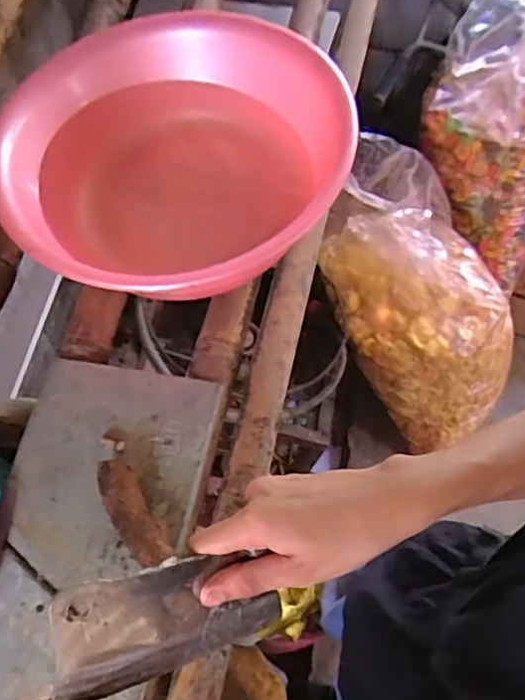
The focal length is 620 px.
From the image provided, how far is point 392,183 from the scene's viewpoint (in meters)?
1.340

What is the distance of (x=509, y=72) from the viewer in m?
1.425

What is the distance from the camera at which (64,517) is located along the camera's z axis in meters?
0.643

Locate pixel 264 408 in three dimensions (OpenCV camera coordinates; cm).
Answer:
(0.4, 7.1, 71.1)

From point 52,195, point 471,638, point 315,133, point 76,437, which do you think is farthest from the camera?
point 315,133

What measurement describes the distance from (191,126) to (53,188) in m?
0.215

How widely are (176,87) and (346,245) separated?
0.619m

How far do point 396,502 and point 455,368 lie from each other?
110.0cm

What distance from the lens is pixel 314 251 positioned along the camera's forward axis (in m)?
0.824

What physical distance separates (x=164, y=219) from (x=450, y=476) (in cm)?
58.5

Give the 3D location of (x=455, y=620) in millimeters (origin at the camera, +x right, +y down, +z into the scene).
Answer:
(151, 210, 445)

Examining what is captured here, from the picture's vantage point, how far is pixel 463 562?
1.713 feet

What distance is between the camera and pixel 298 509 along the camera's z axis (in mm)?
363

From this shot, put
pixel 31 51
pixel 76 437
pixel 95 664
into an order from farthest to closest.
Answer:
pixel 31 51 → pixel 76 437 → pixel 95 664

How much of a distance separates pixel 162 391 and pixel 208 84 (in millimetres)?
425

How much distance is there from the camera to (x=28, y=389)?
5.354ft

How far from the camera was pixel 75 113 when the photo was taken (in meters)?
0.830

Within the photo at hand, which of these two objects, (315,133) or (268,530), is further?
(315,133)

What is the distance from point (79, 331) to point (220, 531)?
48.1 centimetres

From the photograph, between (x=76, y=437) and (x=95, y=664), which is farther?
(x=76, y=437)

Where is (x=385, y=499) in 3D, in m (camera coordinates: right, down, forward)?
(0.076, 0.093, 0.370)

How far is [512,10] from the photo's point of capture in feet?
4.537
